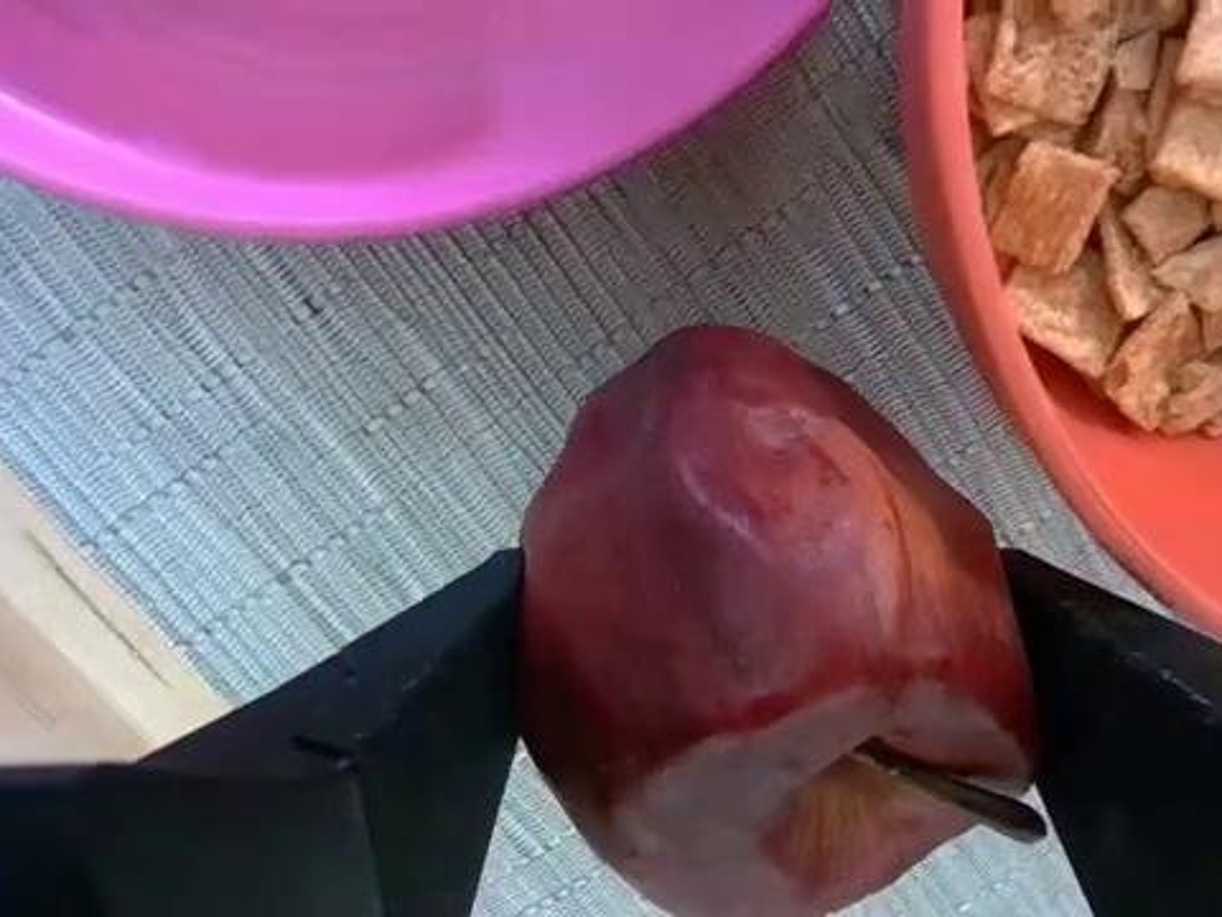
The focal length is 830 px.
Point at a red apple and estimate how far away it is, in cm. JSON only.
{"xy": [767, 625], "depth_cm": 7.8}
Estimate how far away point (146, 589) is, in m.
0.151
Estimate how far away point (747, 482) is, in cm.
8.3
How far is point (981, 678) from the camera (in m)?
0.084
